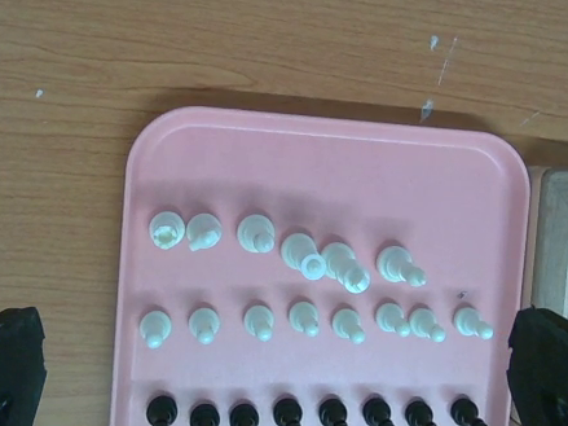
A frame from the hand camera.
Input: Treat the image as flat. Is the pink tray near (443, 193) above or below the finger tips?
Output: Above.
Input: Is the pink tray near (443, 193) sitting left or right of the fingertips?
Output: Right.
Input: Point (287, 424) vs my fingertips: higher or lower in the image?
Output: Lower.
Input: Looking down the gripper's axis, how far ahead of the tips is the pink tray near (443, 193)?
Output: Roughly 18.0cm.
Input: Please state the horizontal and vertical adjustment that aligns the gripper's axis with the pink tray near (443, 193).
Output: 9.4cm to the right, 6.7cm down.
